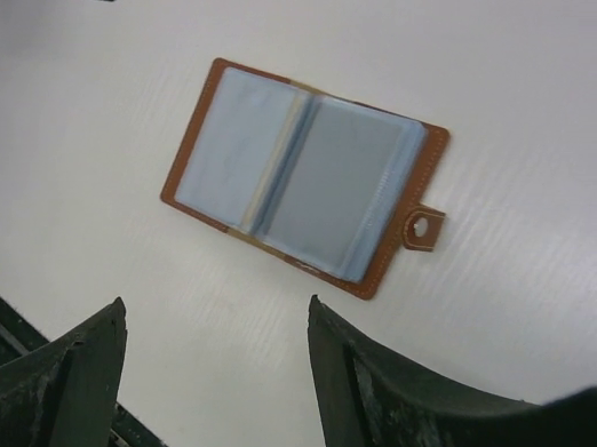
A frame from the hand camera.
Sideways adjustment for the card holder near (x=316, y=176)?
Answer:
right 2.2 inches
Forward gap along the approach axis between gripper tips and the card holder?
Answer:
4.8 inches
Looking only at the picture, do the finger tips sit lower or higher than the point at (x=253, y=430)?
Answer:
higher
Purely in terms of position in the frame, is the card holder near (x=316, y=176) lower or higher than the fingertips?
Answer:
higher
